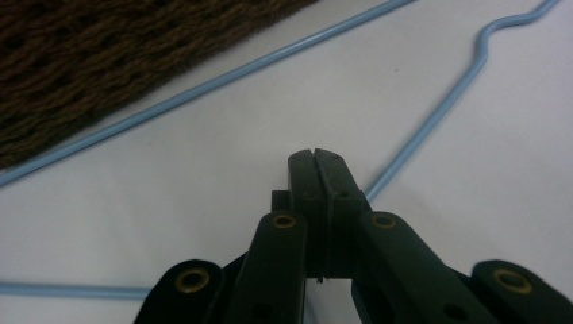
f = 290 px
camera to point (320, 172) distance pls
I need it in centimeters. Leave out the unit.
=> 8.3
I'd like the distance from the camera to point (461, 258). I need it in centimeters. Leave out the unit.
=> 10.6
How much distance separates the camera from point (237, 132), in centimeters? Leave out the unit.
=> 13.5
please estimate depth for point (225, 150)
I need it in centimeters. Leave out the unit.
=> 13.3
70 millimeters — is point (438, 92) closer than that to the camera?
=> no
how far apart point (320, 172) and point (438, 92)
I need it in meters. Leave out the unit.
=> 0.080
